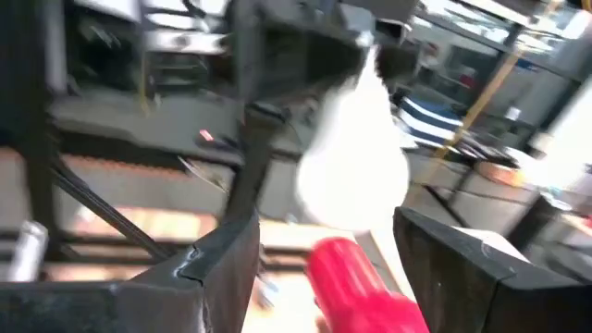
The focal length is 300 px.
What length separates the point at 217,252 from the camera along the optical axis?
0.070 m

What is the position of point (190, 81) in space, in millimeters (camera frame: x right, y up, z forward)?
(-65, 50, 172)

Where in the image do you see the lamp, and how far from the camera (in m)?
(356, 277), 0.236 m

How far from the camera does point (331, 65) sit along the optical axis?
15.2 centimetres

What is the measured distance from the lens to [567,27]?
13.127 ft

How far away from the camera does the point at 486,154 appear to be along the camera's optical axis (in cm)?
270.5

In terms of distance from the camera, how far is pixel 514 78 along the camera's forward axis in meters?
4.374

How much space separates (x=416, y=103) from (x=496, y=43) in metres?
2.441

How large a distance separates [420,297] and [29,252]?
2.348 ft

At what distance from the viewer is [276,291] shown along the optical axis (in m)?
0.679

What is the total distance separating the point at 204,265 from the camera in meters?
0.064

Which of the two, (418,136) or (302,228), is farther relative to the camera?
(418,136)

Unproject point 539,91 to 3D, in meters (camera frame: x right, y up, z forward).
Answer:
(3.552, 1.147, 4.426)

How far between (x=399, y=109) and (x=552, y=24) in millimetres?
3297

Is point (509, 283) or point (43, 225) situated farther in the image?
point (43, 225)

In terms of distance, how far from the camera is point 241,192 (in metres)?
0.621

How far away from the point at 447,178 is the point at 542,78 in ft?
7.277

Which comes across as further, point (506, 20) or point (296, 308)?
point (506, 20)
